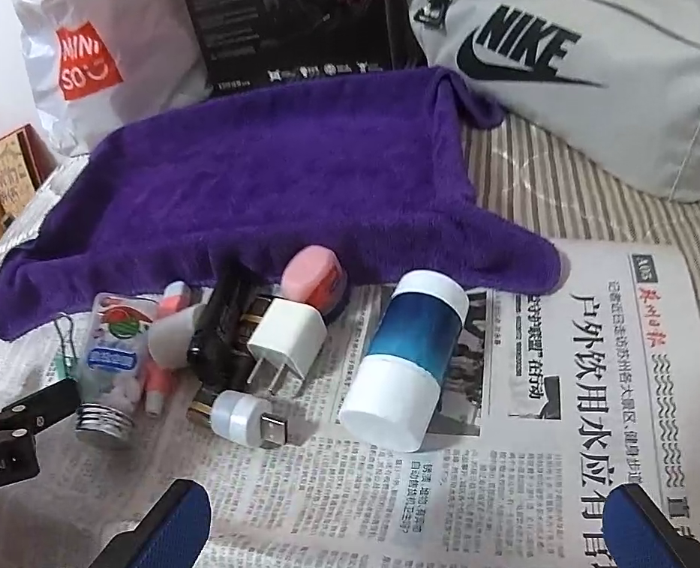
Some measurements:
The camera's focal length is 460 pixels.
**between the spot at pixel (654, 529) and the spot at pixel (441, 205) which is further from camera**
the spot at pixel (441, 205)

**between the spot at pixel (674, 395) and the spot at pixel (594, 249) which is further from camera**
the spot at pixel (594, 249)

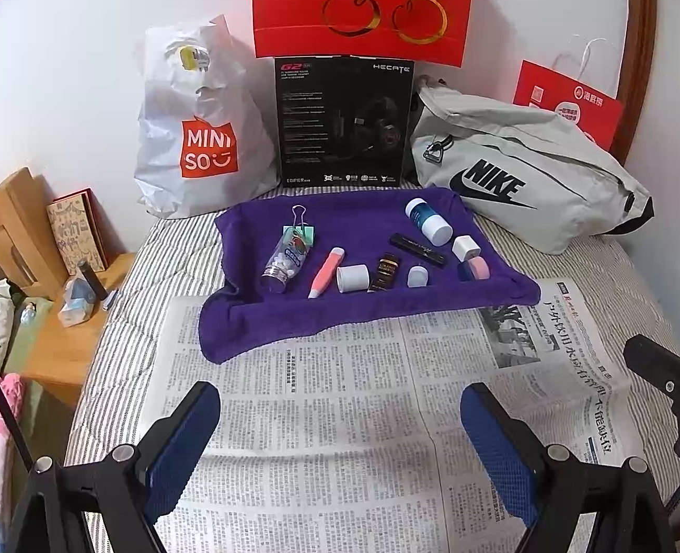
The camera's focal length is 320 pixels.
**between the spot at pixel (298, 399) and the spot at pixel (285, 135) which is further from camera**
the spot at pixel (285, 135)

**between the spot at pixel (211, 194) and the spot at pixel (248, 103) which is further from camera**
the spot at pixel (211, 194)

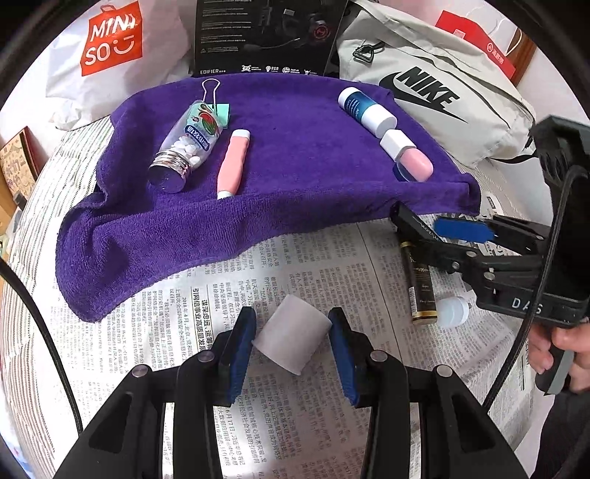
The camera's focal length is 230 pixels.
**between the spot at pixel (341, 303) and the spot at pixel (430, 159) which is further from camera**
the spot at pixel (430, 159)

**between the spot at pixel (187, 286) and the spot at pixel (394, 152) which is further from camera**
the spot at pixel (394, 152)

